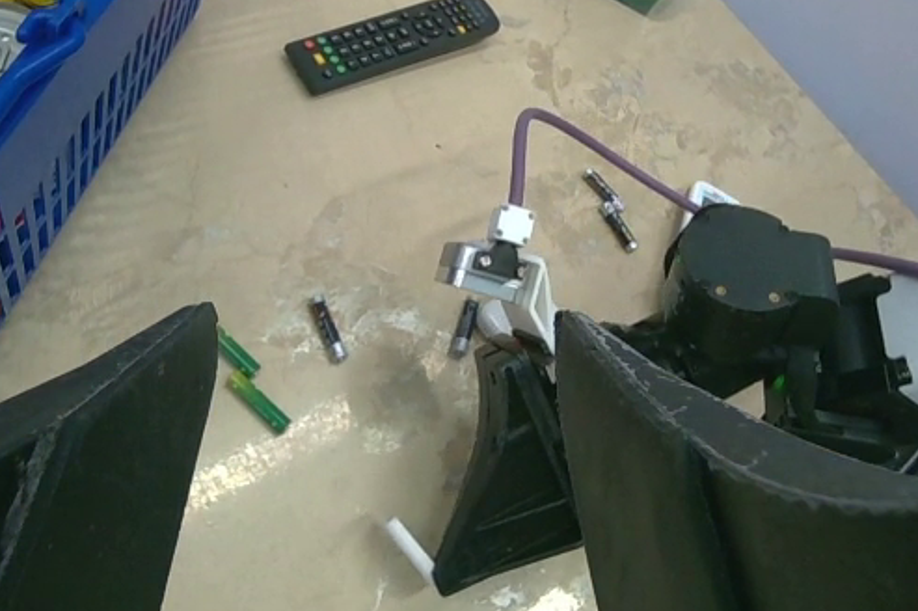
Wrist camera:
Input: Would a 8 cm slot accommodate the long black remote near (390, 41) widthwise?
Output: Yes.
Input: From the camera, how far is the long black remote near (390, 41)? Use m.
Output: About 0.573 m.
